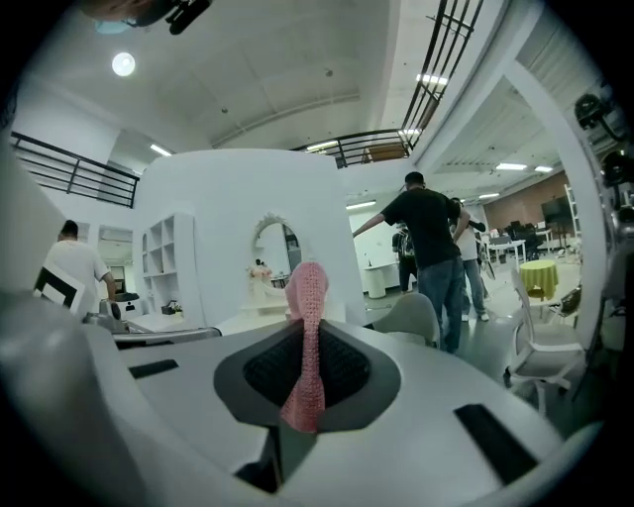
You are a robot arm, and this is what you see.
How much distance separates the camera from pixel x=233, y=196, in meters?
=> approx. 1.32 m
Find a pink cloth and give the pixel.
=> x=309, y=333
